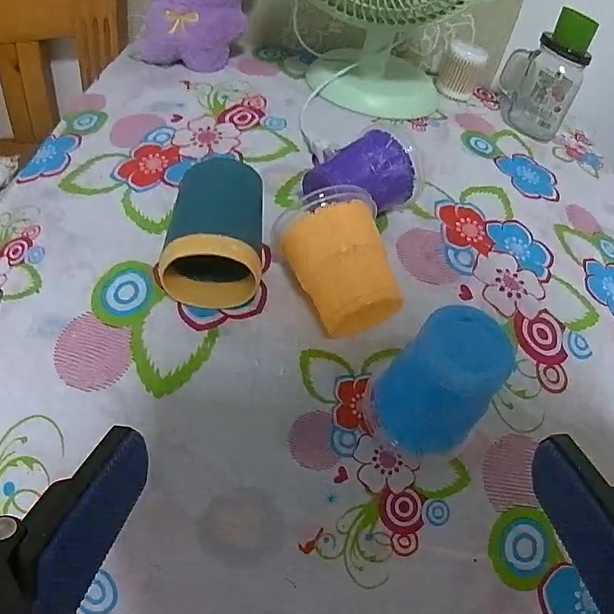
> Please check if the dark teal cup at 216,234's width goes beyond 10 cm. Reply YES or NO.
NO
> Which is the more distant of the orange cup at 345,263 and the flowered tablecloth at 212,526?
orange cup
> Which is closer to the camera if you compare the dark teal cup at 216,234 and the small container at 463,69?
dark teal cup
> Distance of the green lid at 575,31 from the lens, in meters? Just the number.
0.454
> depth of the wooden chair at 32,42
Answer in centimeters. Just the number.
51.5
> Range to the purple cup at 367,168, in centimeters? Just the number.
35.1
